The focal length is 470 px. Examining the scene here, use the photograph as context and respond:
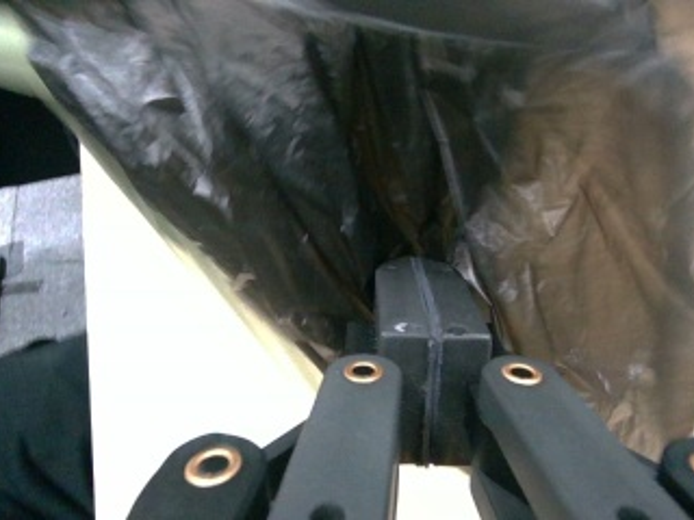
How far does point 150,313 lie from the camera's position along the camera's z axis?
29.7 centimetres

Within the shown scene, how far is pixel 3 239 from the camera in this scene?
4.673 ft

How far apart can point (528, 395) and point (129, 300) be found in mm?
293

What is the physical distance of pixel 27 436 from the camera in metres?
0.334

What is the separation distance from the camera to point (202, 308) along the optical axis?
294 millimetres

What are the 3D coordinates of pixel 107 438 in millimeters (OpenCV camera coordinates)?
(-122, 92, 245)

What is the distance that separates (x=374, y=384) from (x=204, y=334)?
0.231m

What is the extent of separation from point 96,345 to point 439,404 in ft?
0.874

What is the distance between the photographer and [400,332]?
0.254ft

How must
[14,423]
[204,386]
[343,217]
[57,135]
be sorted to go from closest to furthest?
1. [343,217]
2. [204,386]
3. [14,423]
4. [57,135]

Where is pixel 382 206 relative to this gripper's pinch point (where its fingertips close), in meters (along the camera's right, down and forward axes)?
(-0.004, -0.020, 0.004)

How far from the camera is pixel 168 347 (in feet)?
0.912

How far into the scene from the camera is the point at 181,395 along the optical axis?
0.256 metres

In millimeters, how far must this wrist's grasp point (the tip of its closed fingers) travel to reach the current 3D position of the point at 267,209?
38

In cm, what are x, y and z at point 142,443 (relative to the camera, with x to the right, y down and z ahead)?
(-10.3, 9.3, 24.1)

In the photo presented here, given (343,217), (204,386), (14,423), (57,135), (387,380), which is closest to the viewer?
(387,380)

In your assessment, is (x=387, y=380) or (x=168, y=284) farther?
(x=168, y=284)

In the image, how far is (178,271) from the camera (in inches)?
12.50

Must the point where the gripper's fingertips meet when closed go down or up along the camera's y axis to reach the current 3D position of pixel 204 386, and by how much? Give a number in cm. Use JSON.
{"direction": "down", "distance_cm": 6.2}

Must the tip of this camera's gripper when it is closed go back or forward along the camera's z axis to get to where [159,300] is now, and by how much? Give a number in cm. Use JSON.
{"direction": "forward", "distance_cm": 19.2}

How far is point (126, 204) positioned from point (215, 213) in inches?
11.66

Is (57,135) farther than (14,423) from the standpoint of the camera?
Yes

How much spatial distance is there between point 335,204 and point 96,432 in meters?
0.212

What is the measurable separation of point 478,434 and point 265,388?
0.193m

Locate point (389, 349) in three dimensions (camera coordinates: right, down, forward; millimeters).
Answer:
(7, 15, 78)

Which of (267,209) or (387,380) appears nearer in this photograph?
(387,380)

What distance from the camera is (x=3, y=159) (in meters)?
1.172
